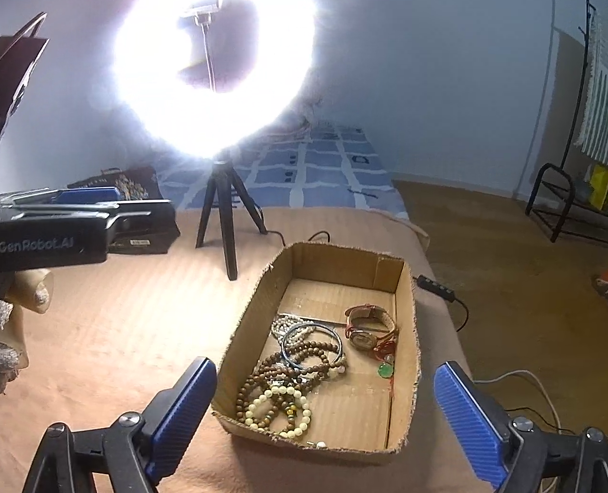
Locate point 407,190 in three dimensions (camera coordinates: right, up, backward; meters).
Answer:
(0.599, 0.339, -1.618)

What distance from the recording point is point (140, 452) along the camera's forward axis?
0.058 metres

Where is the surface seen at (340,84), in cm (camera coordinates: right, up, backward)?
(18.6, 91.7, -145.6)

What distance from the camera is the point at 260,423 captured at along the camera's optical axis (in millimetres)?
243

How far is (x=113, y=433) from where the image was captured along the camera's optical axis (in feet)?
0.193

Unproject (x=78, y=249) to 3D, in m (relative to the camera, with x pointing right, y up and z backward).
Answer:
(-0.089, 0.002, -0.090)

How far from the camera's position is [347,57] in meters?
1.366

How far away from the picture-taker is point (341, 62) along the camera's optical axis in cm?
138.8

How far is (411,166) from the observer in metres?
1.691

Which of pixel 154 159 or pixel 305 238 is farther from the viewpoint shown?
pixel 154 159

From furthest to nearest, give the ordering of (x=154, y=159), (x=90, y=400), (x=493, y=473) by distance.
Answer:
(x=154, y=159) → (x=90, y=400) → (x=493, y=473)

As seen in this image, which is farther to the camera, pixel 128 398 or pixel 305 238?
pixel 305 238

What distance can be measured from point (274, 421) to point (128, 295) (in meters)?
0.316

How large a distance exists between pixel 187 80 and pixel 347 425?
1.548ft

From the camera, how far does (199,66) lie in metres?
0.332

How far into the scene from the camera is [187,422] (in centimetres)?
8.0

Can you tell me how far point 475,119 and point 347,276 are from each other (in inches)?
64.96

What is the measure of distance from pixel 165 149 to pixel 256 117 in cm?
98.5

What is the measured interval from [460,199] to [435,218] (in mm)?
385

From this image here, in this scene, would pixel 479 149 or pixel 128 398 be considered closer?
pixel 128 398

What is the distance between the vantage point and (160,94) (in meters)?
0.349

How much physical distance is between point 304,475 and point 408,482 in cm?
10.2

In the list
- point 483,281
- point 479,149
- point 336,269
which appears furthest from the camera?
point 479,149
